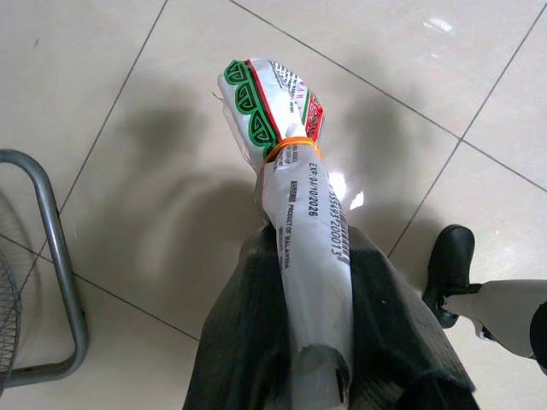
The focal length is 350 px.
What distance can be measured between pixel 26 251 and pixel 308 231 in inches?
28.24

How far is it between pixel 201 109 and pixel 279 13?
0.215m

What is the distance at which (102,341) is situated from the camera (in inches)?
25.33

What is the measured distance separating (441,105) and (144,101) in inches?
21.07

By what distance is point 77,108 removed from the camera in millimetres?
595

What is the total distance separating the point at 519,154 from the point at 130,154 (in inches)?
28.19

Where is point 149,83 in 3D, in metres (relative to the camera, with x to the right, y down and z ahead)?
(-0.225, -0.217, 0.604)

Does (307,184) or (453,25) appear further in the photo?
(453,25)

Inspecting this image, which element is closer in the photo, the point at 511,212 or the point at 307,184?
the point at 307,184

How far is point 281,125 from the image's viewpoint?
0.407ft

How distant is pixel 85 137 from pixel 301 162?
2.043 feet

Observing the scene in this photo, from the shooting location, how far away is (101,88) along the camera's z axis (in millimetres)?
595

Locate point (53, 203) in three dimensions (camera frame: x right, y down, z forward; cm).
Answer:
(-38.8, -0.4, 59.2)

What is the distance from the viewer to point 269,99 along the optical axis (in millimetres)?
131

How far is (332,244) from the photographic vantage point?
0.220ft

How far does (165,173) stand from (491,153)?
602mm

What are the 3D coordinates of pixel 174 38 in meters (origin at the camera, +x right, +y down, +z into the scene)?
(-0.178, -0.293, 0.594)

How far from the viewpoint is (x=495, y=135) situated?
63.2cm

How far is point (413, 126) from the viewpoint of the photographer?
2.061ft

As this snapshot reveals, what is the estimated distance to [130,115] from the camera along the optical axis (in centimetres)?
60.8

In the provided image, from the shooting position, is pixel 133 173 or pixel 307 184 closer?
pixel 307 184
